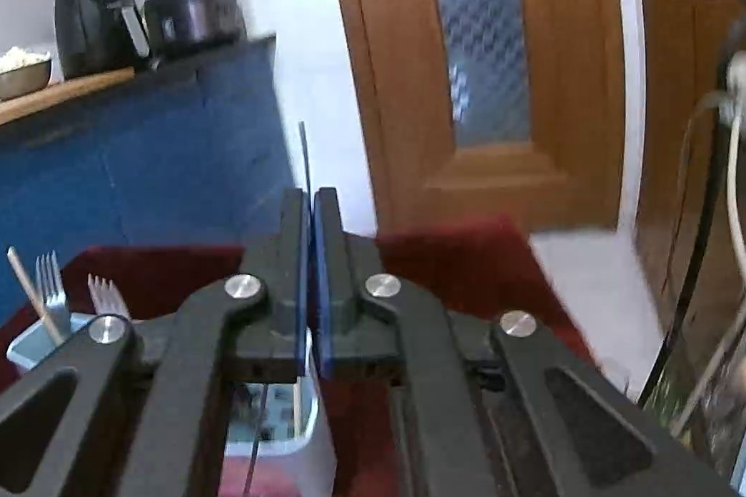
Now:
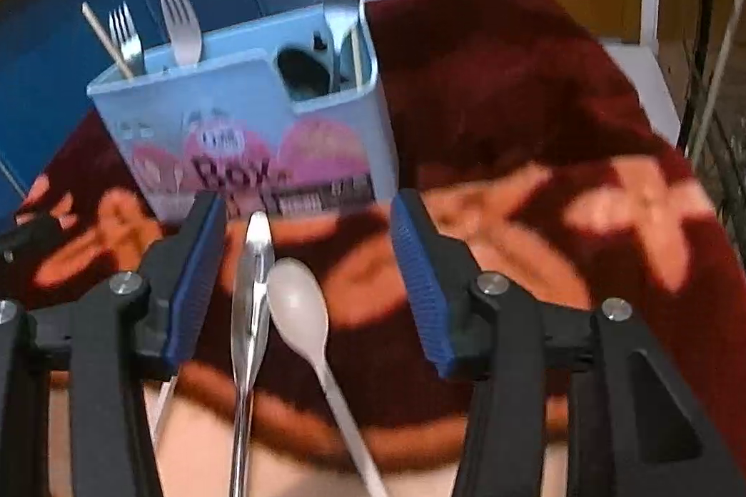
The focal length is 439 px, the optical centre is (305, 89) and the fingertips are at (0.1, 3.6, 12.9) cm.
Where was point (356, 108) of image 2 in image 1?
[290, 458]
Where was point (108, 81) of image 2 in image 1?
[28, 347]
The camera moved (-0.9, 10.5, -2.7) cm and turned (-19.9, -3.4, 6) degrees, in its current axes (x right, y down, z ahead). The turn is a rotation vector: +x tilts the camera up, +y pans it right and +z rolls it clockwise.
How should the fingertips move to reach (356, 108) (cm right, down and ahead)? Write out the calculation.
Match in image 1: (290, 458)
Lens distortion: too large to triangulate
Depth ≈ 23.9 cm
Right of the camera = (x - centre x) * depth / focal length = (356 - 305) * 23.9 / 439 = 2.8 cm
Down from the camera = (y - centre y) * depth / focal length = (108 - 89) * 23.9 / 439 = 1.0 cm
Offset = (right, down, depth) - fingertips = (2.8, 1.0, 23.9) - (0.1, 3.6, 12.9) = (2.7, -2.6, 11.0) cm
If I closed now, would that point be between the fingertips? no
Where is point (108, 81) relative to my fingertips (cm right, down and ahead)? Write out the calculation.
Match in image 1: (28, 347)
Lens distortion: too large to triangulate
Depth ≈ 30.1 cm
Right of the camera ≈ -14.6 cm
Down from the camera ≈ -0.6 cm
Offset = (right, down, depth) - fingertips = (-14.6, -0.6, 30.1) - (0.1, 3.6, 12.9) = (-14.7, -4.2, 17.2) cm
If I closed now, would that point be between the fingertips? no
